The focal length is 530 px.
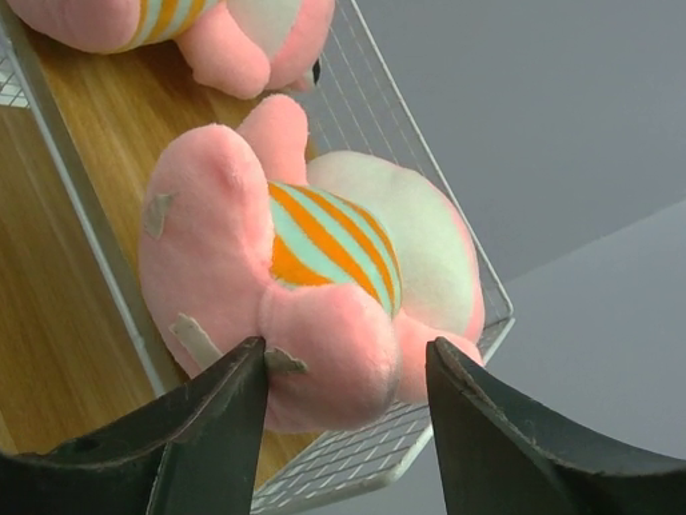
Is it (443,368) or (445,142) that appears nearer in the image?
(443,368)

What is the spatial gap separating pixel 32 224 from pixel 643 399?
0.58 m

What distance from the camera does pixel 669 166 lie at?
26.33 inches

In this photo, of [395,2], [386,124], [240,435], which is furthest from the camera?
[395,2]

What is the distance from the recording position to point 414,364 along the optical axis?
15.2cm

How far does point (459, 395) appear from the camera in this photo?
97 millimetres

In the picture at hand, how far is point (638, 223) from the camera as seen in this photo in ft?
2.35

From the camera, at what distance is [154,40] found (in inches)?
8.66

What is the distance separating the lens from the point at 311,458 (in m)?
0.20

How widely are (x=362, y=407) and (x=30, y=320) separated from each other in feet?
0.92

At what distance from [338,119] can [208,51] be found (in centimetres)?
15.6

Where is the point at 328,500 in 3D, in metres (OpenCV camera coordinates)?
(-0.004, 0.076, 0.161)

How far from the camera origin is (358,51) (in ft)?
1.19

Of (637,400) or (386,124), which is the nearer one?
(386,124)

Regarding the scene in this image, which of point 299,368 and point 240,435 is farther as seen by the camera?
point 299,368

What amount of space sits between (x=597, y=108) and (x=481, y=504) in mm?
671

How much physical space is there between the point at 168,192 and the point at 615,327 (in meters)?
0.63

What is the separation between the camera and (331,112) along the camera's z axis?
37.6cm

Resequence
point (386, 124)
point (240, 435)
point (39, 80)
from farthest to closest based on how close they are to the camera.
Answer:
point (386, 124) → point (39, 80) → point (240, 435)

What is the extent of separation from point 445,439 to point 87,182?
16.1 centimetres

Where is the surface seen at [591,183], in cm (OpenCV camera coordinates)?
(33.4, -9.9, 69.9)

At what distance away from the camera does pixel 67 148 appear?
7.87 inches

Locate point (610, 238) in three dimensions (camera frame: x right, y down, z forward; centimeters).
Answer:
(37.9, -2.7, 73.6)
